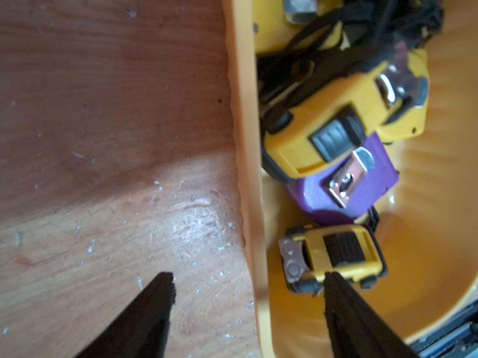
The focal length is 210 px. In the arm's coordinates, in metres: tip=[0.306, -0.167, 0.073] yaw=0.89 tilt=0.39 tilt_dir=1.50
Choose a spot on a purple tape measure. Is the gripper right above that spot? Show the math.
Purple tape measure: pixel (337, 195)
Where the gripper would land: (217, 219)
Error right in the picture ≈ 0.065 m
Error up in the picture ≈ 0.023 m
Picture right, in the arm's axes = (cos(yaw), sin(yaw)) = (cos(0.89), sin(0.89)) = (0.629, 0.777)
Picture up, in the arm's axes = (-sin(yaw), cos(yaw)) = (-0.777, 0.629)
Move = error right × picture right + error up × picture up = 0.065 × (0.629, 0.777) + 0.023 × (-0.777, 0.629) = (0.023, 0.065) m
Target = tip + move = (0.306, -0.167) + (0.023, 0.065) = (0.329, -0.102) m
Distance to move = √(0.023² + 0.065²) = 0.069 m
Lined up (within 0.02 m)? 0.069 ≥ 0.02, so no
